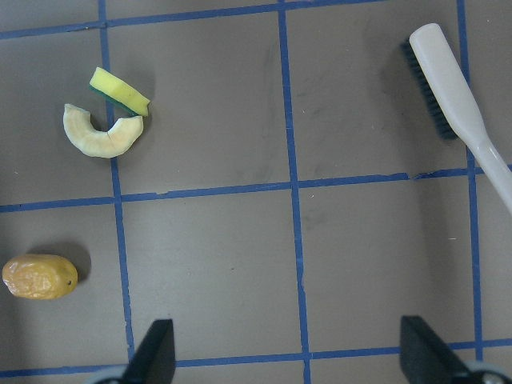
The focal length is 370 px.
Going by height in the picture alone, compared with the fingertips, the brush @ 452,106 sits higher.
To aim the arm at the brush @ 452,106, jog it 21.6cm to the right and 13.1cm up.
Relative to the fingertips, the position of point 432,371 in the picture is lower.
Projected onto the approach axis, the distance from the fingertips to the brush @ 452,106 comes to 29.7cm.
